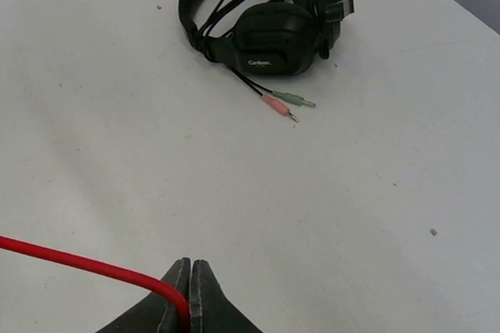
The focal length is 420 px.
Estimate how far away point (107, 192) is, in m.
0.425
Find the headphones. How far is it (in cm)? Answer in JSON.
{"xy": [275, 39], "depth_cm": 40.2}
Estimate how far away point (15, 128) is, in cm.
46.7
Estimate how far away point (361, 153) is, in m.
0.415
